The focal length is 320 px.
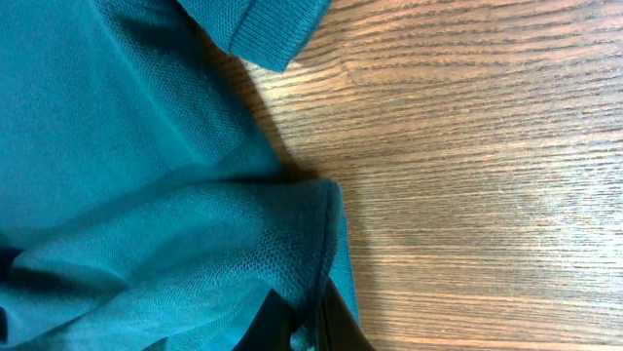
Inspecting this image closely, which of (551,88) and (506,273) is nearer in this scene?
(551,88)

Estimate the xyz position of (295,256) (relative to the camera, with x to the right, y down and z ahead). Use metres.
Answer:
(-0.004, 0.023, 0.087)

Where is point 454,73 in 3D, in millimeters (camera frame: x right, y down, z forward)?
(50, -34, 107)

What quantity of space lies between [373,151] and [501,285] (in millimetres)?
79

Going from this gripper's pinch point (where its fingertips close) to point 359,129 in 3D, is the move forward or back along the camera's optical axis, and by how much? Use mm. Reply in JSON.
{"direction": "forward", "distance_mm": 28}

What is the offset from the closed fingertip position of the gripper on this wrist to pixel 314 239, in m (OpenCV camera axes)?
(0.002, -0.015, 0.001)

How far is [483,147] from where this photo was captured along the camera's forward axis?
0.372ft

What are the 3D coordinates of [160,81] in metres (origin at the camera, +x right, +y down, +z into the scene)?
(-0.056, -0.035, 0.119)

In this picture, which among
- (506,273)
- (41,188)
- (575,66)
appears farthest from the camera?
(41,188)

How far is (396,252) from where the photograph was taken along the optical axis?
5.46 inches

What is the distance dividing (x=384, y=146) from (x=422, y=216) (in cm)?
3.4

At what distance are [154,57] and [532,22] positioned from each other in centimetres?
12.8

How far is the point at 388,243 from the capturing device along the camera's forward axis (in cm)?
13.8

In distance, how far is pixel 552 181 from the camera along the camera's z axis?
11.2 centimetres

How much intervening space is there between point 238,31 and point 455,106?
0.078m

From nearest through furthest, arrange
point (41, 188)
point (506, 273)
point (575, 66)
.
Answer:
point (575, 66)
point (506, 273)
point (41, 188)

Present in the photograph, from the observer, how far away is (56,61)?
0.141m

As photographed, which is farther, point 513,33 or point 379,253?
point 379,253

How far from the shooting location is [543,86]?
10.2 cm

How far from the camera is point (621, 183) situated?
0.107m

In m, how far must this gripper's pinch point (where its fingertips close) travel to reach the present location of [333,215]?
0.027

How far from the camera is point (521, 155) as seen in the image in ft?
0.364

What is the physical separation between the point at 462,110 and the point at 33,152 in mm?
211

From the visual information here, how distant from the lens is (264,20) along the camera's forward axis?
9.8 cm

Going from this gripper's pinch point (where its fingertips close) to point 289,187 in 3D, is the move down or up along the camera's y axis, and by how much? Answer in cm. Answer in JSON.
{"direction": "up", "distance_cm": 3.0}

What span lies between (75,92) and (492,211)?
18.9 cm

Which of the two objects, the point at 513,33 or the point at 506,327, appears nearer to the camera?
the point at 513,33
